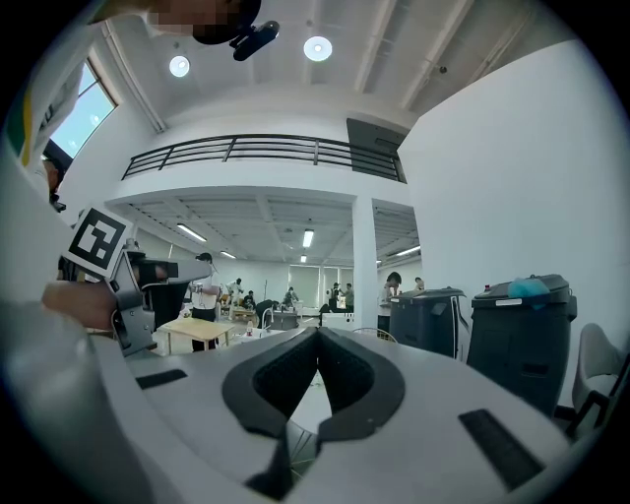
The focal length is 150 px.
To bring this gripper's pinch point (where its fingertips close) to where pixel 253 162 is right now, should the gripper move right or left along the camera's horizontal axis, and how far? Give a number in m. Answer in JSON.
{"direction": "left", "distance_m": 0.934}

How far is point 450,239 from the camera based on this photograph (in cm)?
143.4

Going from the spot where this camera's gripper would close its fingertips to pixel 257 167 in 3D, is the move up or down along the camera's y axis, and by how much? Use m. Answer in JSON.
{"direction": "up", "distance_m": 1.283}

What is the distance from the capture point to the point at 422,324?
36.63 inches

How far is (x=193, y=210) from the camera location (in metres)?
2.79

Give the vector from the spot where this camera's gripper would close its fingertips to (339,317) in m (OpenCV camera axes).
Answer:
(0.698, 1.969, 4.301)

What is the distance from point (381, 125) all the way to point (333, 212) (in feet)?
9.11

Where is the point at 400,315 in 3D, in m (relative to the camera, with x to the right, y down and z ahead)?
(0.734, 0.554, 1.159)

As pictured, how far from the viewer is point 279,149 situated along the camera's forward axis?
2238 mm

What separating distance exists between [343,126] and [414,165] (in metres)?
2.01

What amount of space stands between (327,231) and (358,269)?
2.32m

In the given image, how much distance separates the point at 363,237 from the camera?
182.7 cm

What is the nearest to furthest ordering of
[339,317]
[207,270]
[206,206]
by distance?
[207,270], [206,206], [339,317]

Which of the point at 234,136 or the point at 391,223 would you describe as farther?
the point at 391,223

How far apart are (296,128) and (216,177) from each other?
2.07 meters

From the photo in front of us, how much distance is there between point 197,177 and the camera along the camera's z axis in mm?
1740

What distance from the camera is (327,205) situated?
2.71 metres

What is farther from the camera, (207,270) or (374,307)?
(374,307)

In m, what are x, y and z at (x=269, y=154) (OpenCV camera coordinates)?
(-0.827, -1.712, 2.234)

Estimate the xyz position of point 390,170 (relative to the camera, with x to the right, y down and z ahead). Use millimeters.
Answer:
(1444, -1620, 2543)

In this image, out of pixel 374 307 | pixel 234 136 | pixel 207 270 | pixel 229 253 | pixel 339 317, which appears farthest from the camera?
pixel 229 253

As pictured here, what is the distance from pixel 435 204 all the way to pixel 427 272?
3.082 ft

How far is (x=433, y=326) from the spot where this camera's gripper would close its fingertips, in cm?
128.5

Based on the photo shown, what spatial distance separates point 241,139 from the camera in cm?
226.0

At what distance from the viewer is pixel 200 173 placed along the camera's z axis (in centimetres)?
176.2

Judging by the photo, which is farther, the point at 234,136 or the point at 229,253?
the point at 229,253

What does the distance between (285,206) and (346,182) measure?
1.28m
